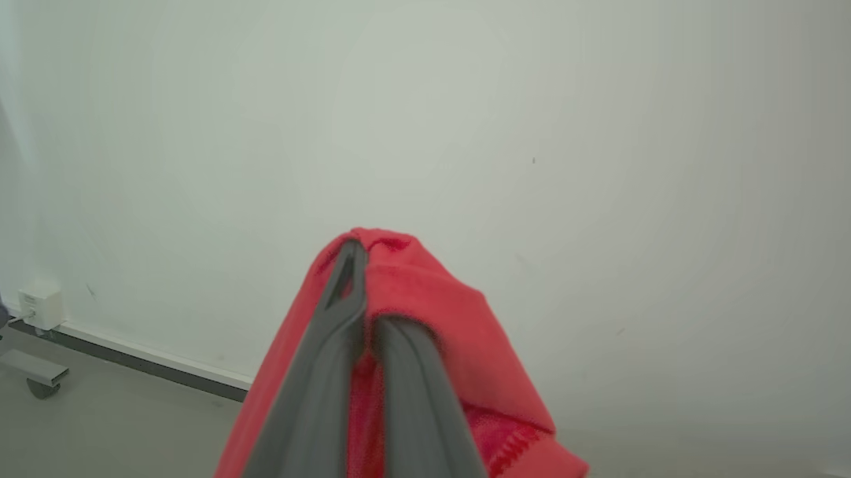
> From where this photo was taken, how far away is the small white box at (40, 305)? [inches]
34.1 inches.
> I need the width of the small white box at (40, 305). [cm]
10.1 centimeters.
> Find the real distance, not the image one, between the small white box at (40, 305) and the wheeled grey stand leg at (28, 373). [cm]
17.0 centimeters.
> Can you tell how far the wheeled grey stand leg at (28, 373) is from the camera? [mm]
763 millimeters.
